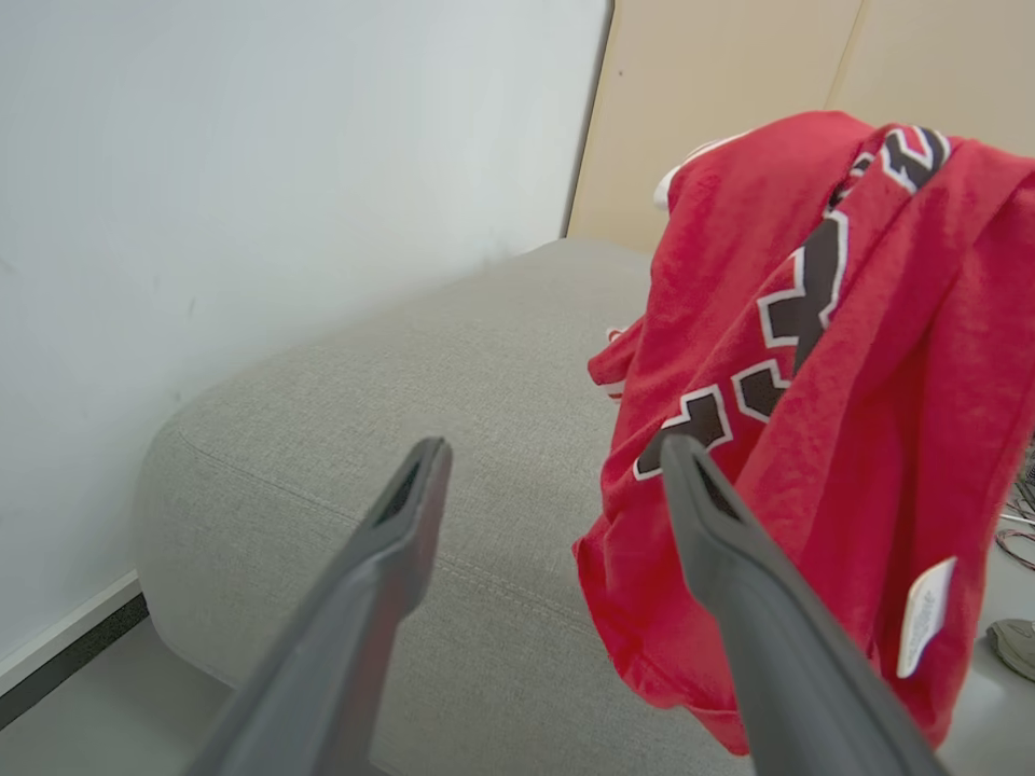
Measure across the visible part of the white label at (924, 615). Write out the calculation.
Actual size ≈ 3.5 cm
Edges: (913, 672), (934, 564)
Apparent size = √((934 − 913)² + (672 − 564)²) = 110 px
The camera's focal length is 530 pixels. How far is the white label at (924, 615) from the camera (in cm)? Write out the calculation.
Distance from the camera = focal length × actual size ÷ apparent size = 530 × 3.5 ÷ 110 = 16.9 cm
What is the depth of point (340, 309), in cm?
76.8
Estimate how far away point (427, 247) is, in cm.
93.5
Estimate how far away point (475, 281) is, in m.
0.74
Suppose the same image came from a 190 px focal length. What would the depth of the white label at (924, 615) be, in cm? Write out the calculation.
Distance from the camera = focal length × actual size ÷ apparent size = 190 × 3.5 ÷ 110 = 6.0 cm
